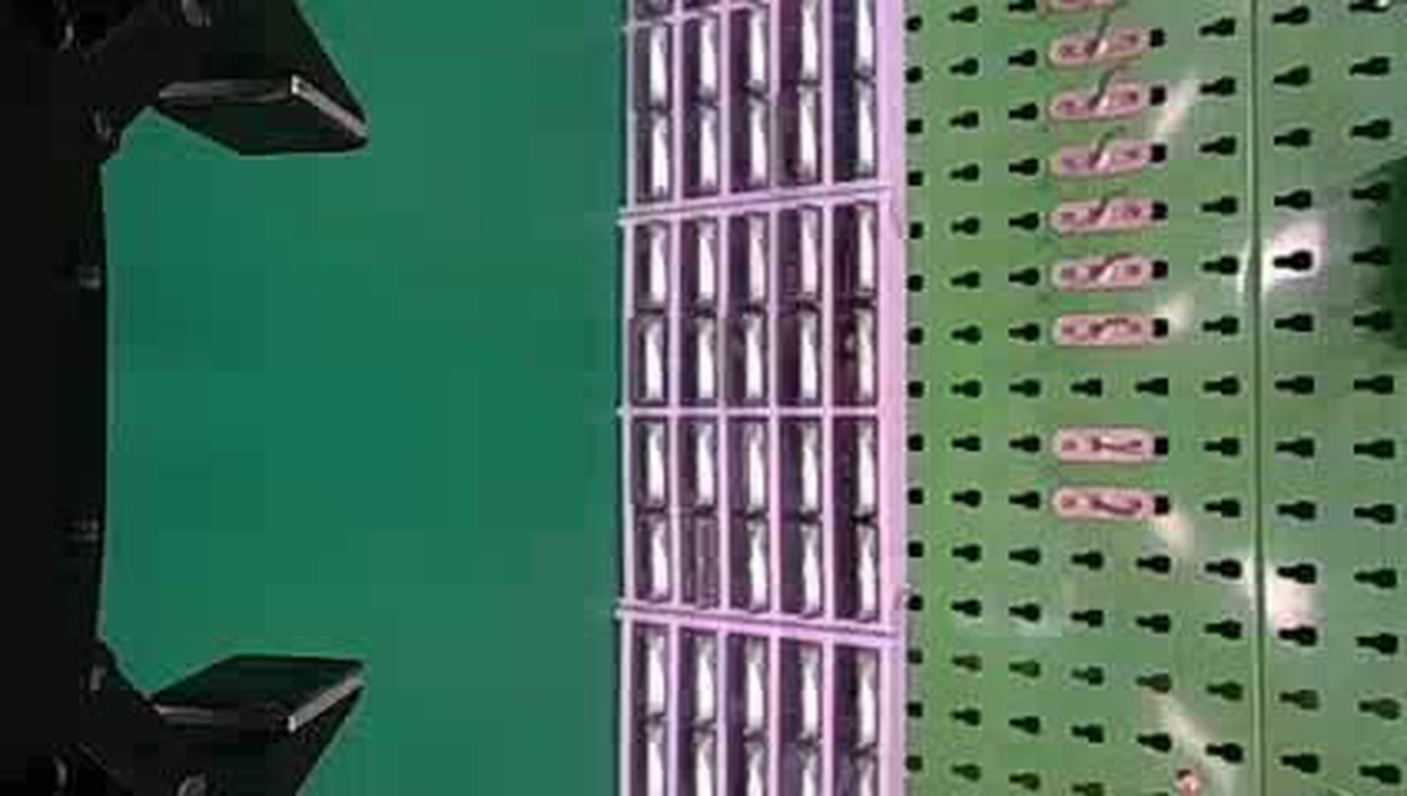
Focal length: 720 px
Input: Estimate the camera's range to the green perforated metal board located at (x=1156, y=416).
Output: around 59.8 cm
